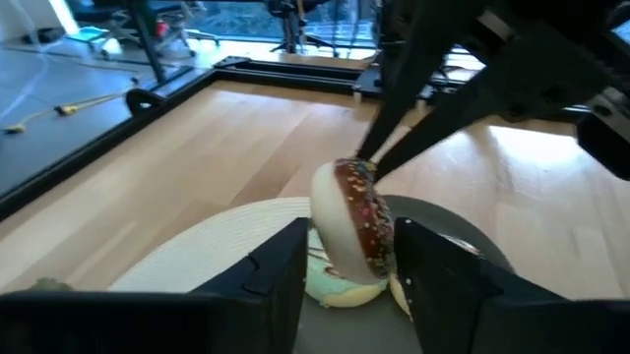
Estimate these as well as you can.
- The pale green donut at column 339, row 288: still ahead of the fingertips after they advance 20 centimetres in the direction they face?
- Nope.
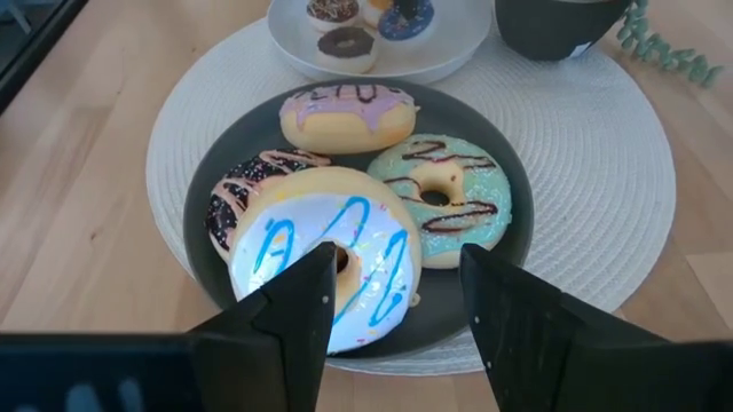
- The dark grey plate at column 206, row 182: still ahead of the fingertips after they advance 7.2 centimetres in the direction they face?
- Yep.
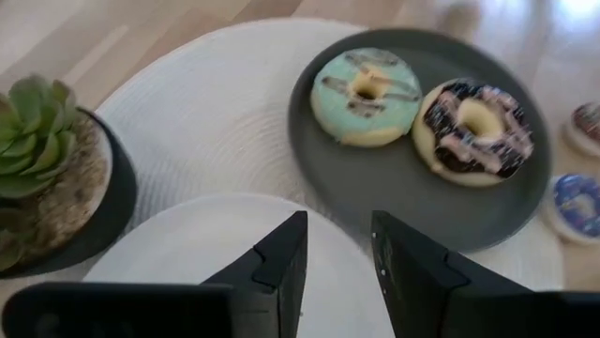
- The white plate at column 187, row 253: still ahead of the fingertips after they advance 10 centimetres in the direction they face?
- Nope.
